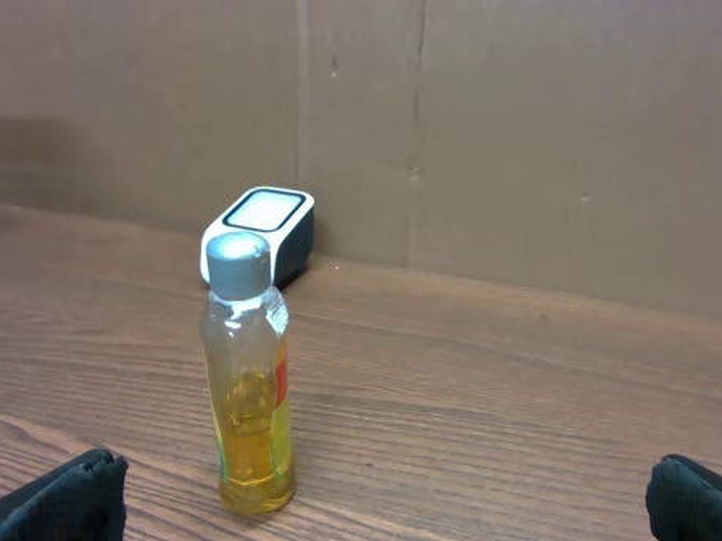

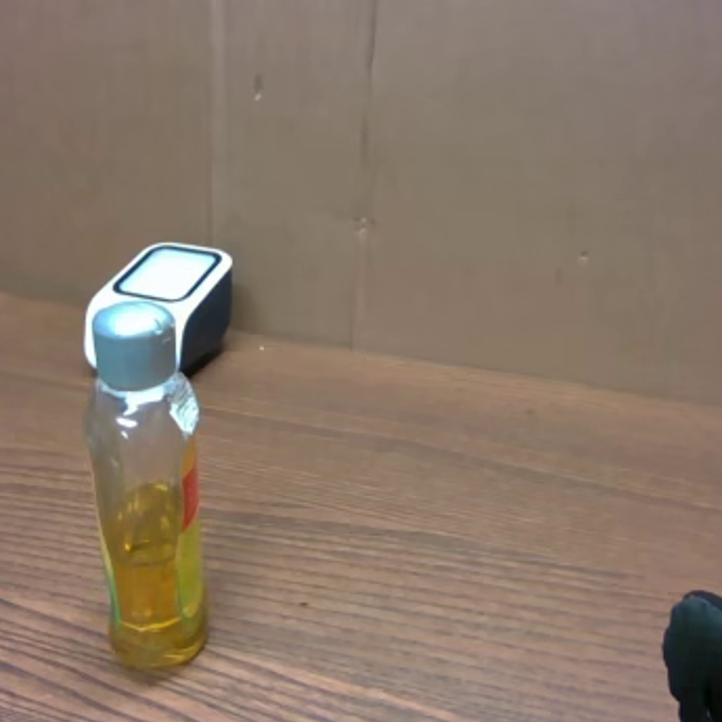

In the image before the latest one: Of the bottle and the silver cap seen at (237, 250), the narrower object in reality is the silver cap.
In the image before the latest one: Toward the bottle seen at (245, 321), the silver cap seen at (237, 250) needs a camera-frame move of 0 centimetres to the right, 4 centimetres down and 1 centimetre forward.
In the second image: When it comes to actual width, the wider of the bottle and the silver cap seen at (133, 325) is the bottle.
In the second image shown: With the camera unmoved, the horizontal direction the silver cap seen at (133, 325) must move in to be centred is right.
